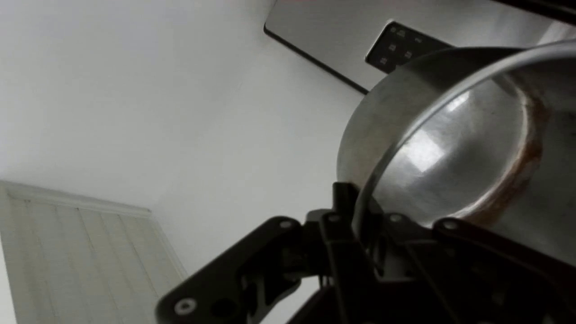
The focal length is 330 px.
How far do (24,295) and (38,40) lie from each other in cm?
36.0

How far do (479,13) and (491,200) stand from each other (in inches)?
10.84

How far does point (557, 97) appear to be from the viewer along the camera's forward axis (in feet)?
0.582

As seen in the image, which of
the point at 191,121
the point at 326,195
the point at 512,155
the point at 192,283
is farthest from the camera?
the point at 191,121

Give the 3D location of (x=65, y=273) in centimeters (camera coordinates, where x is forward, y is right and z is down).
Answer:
(51.1, -34.8, 16.8)

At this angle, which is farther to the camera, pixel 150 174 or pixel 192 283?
pixel 150 174

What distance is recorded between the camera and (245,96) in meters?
0.698

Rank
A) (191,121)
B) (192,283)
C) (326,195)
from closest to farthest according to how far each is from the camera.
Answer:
1. (192,283)
2. (326,195)
3. (191,121)

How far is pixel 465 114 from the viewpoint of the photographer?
0.211 meters

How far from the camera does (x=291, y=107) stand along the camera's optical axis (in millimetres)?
623

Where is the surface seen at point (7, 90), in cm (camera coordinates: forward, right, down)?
(49.6, -42.5, -11.1)

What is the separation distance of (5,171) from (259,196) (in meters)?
0.428

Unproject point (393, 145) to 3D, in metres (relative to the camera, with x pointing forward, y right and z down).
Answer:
(0.129, 0.040, -0.007)

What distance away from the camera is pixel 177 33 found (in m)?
0.591

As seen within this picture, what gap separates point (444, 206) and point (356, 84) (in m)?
0.307

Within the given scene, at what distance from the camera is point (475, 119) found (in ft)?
0.690

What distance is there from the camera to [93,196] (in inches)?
26.29

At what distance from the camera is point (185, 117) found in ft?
2.250

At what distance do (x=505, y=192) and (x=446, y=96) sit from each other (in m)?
0.135

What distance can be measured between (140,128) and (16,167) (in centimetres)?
20.6

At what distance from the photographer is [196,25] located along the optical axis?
60.2cm

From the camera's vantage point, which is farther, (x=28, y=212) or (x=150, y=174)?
(x=150, y=174)
